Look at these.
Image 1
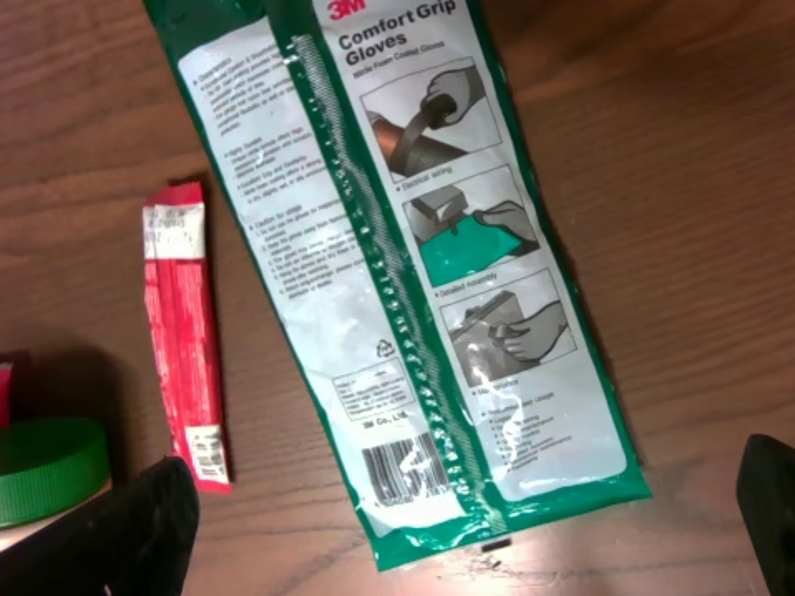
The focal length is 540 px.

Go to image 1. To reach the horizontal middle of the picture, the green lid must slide right.
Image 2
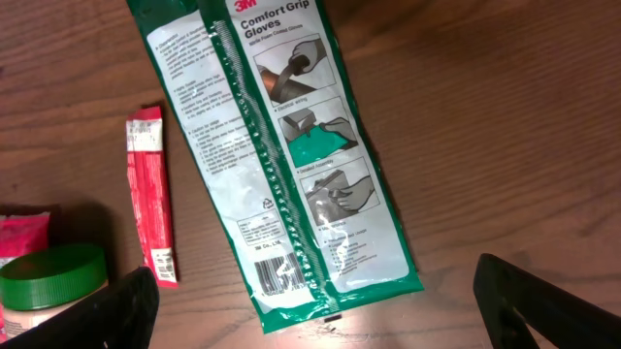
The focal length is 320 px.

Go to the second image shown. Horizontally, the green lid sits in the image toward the left.
